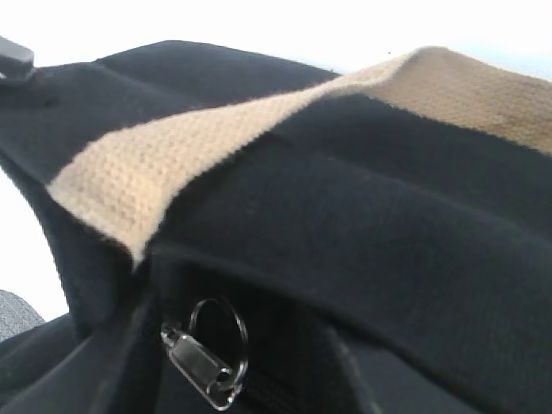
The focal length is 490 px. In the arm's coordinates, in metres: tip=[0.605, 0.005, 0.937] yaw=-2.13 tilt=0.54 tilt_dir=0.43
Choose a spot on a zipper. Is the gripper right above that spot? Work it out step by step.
Zipper: pixel (213, 365)
Going straight down, the gripper lands at: (229, 324)
Gap right in the picture: about 0.001 m
Gap up in the picture: about -0.005 m
Picture right, in the arm's axes = (cos(yaw), sin(yaw)) = (cos(-2.13), sin(-2.13)) = (-0.531, -0.848)
Picture up, in the arm's axes = (-sin(yaw), cos(yaw)) = (0.848, -0.531)
Move = gap right * picture right + gap up * picture up = 0.001 * (-0.531, -0.848) + (-0.005) * (0.848, -0.531) = (-0.005, 0.002) m
Goal = tip + move = (0.605, 0.005) + (-0.005, 0.002) = (0.600, 0.007) m
Length of the move = sqrt((-0.005)^2 + 0.002^2) = 0.005 m
Lined up (within 0.02 m)? 0.005 < 0.02, so yes
